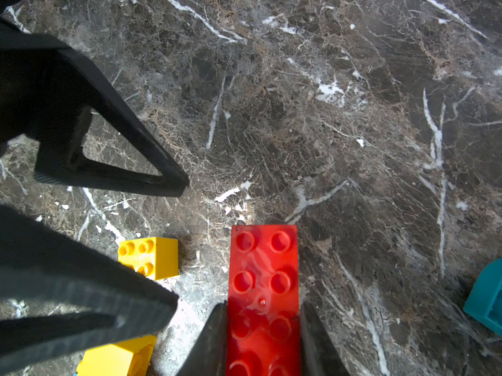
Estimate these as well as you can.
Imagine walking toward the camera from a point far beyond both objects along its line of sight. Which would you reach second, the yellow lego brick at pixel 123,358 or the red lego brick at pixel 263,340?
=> the red lego brick
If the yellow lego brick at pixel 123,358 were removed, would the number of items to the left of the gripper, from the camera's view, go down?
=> yes
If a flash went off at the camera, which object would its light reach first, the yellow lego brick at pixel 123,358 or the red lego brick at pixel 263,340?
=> the red lego brick
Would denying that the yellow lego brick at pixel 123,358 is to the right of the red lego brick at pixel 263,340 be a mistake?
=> no
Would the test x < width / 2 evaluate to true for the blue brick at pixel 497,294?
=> no
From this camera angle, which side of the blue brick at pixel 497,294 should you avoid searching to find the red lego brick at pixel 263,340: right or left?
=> right
